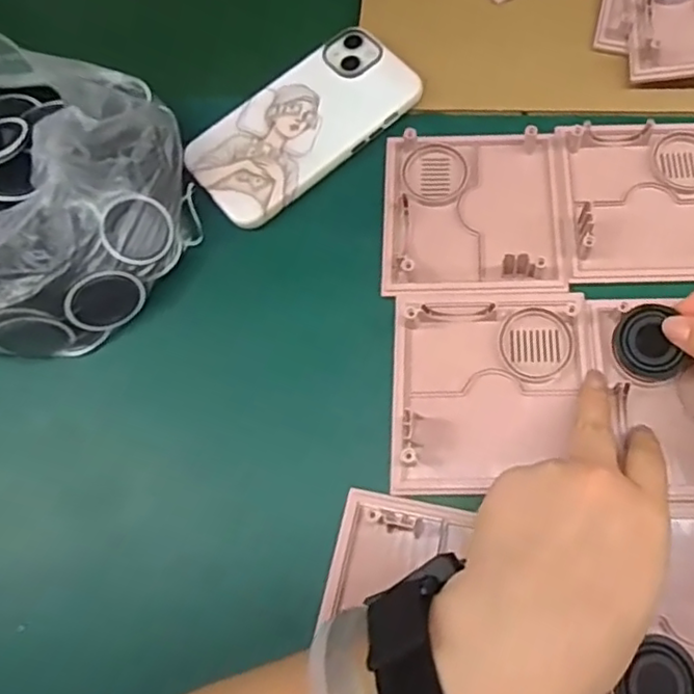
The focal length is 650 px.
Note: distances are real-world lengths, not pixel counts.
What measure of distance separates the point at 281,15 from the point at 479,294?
0.60m

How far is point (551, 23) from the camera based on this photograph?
409 millimetres

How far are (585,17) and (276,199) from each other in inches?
9.68

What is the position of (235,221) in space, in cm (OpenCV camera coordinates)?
(-6.3, -8.0, 40.5)

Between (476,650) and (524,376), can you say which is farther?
(524,376)

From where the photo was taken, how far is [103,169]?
1.254ft

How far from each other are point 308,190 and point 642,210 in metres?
0.21

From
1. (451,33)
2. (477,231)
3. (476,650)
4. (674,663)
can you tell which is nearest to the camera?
(476,650)

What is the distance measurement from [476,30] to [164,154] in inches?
8.83

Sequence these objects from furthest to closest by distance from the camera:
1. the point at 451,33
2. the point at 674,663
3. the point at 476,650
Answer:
the point at 451,33
the point at 674,663
the point at 476,650

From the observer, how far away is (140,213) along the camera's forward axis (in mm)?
388

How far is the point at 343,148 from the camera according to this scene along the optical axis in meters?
0.41

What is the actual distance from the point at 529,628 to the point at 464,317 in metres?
0.17

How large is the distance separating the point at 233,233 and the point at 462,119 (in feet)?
0.53

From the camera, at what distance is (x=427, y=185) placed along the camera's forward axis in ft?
1.29

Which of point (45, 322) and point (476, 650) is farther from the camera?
point (45, 322)

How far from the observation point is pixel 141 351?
16.31 inches

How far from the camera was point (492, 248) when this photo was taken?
0.38m

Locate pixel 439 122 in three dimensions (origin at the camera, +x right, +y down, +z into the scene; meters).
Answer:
(0.062, -0.149, 0.404)

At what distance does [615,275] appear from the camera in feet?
1.18

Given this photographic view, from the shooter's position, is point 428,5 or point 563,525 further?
point 428,5

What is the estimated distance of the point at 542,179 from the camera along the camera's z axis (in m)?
0.38

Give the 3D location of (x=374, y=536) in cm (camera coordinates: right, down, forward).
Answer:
(1.8, 8.9, 34.6)
